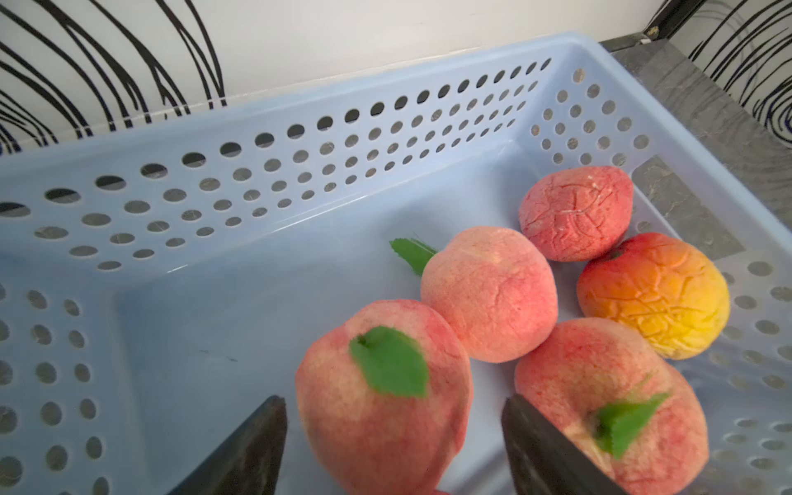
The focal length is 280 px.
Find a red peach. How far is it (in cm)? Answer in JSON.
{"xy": [386, 442], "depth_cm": 8.4}
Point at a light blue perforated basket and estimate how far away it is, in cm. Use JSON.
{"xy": [194, 243], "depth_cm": 15.4}
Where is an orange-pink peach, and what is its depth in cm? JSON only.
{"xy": [488, 284], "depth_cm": 12.4}
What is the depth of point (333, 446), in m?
0.087
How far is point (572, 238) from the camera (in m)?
0.175
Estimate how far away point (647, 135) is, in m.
0.174
